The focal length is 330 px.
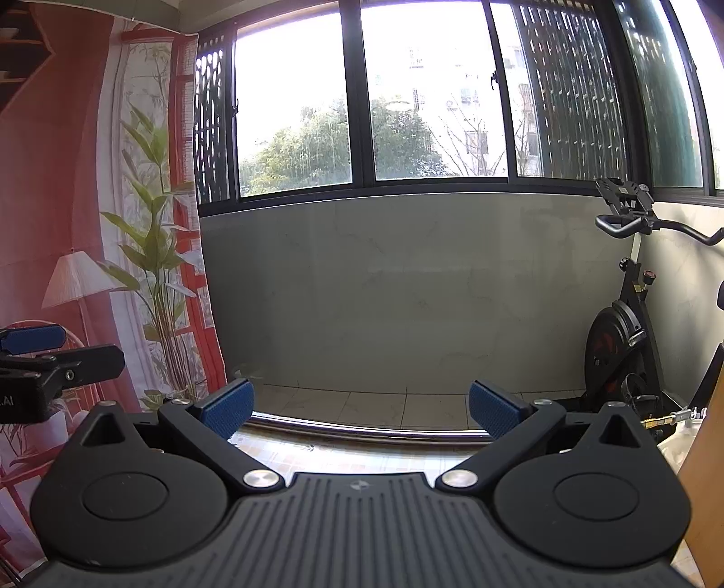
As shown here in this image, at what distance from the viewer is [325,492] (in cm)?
5.3

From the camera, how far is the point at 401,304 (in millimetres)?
1571

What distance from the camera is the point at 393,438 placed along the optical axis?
1.984 ft

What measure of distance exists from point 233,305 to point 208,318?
687mm

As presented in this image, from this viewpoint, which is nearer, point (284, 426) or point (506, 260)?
point (284, 426)

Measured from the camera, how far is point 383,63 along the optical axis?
1.428 m

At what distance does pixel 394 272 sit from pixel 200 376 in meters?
0.940

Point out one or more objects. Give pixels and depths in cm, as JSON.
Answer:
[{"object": "metal pole", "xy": [362, 432], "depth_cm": 62.0}]

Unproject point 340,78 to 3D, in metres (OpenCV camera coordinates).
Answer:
(-0.098, -1.153, 1.495)

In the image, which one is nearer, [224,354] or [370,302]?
[370,302]

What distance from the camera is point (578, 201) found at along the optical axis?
1.252 metres

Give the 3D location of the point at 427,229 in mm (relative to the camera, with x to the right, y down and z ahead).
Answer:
(302, -307, 1457)

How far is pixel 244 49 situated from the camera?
1.547 metres

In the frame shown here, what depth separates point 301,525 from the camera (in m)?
0.045

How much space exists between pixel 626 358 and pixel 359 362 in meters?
1.242

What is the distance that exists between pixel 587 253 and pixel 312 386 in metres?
1.559

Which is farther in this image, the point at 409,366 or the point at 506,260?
the point at 409,366

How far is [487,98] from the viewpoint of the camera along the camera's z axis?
4.470 feet
